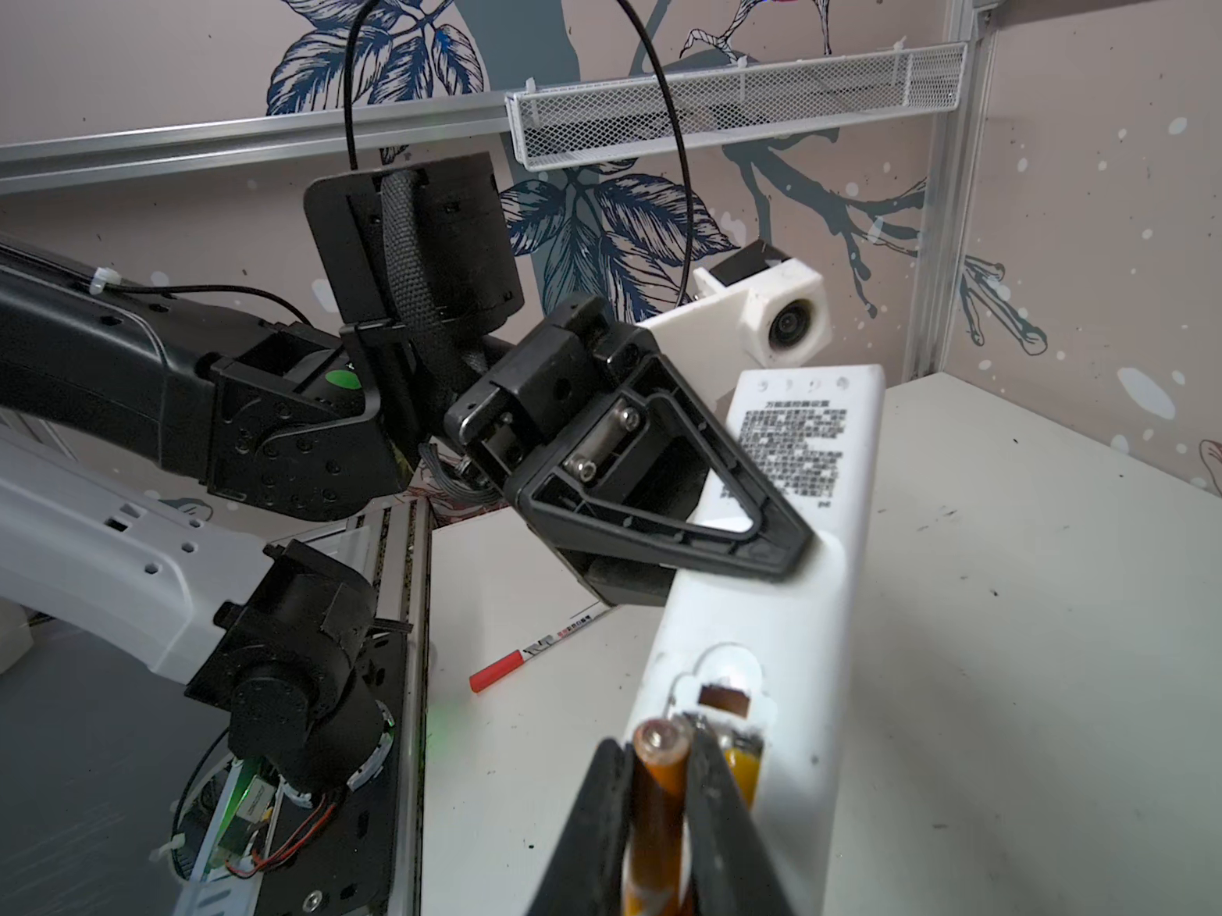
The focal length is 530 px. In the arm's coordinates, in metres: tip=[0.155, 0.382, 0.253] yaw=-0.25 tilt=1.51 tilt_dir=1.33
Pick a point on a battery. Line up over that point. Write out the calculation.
Battery: pixel (653, 779)
Spot straight below the gripper: (652, 761)
Offset right in the picture ~ 0.000 m
Offset up in the picture ~ -0.005 m
Picture right, in the arm's axes = (cos(yaw), sin(yaw)) = (cos(-0.25), sin(-0.25)) = (0.969, -0.247)
Picture up, in the arm's axes = (-sin(yaw), cos(yaw)) = (0.247, 0.969)
Move = offset right * picture right + offset up * picture up = 0.000 * (0.969, -0.247) + (-0.005) * (0.247, 0.969) = (-0.001, -0.005) m
Target = tip + move = (0.155, 0.382) + (-0.001, -0.005) = (0.154, 0.377) m
Distance to move = sqrt((-0.001)**2 + (-0.005)**2) = 0.005 m
Lined up before moving (within 0.02 m)? 0.005 < 0.02, so yes
